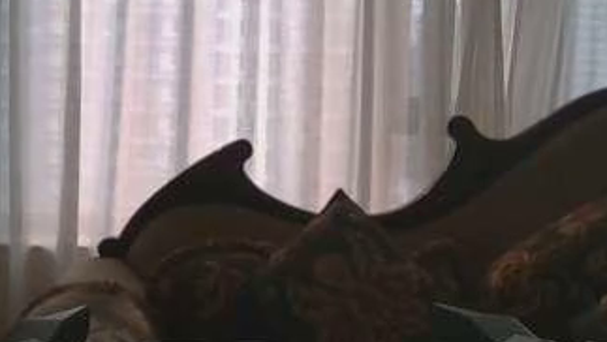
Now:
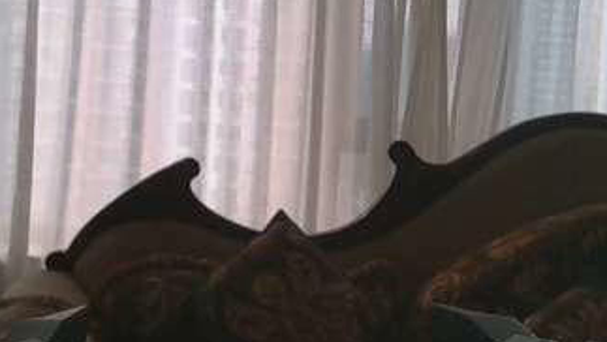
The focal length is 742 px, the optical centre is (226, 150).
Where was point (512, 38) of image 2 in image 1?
[569, 10]
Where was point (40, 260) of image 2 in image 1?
[90, 248]
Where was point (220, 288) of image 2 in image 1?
[280, 270]
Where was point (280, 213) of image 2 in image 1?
[339, 193]
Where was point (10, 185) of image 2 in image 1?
[57, 174]
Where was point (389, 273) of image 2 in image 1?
[454, 253]
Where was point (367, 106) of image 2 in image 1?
[419, 84]
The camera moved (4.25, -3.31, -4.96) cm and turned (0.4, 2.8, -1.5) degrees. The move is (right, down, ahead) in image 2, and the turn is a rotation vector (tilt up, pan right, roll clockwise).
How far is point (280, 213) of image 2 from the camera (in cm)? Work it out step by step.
In image 1: (339, 193)
Lens distortion: small
With the camera's turn undone = (339, 193) rotated by (-0.4, -2.8, 1.5) degrees = (301, 200)
Disparity in x = 301 - 280 = 21 px
Pixels from centre = 301 - 226 = 75 px
Depth = (focal length * move right - pixels from centre * move ahead) / disparity = (742 * 4.25 - 75 * (-4.96)) / 21 = (3153.5 - (-372)) / 21 = 3525.5 / 21 = 167.9 cm
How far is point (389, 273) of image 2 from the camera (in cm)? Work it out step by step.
In image 1: (454, 253)
Lens distortion: small
With the camera's turn undone = (454, 253) rotated by (-0.4, -2.8, 1.5) degrees = (412, 262)
Disparity in x = 412 - 389 = 23 px
Pixels from centre = 412 - 226 = 186 px
Depth = (focal length * move right - pixels from centre * move ahead) / disparity = (742 * 4.25 - 186 * (-4.96)) / 23 = (3153.5 - (-922.56)) / 23 = 4076.06 / 23 = 177.2 cm
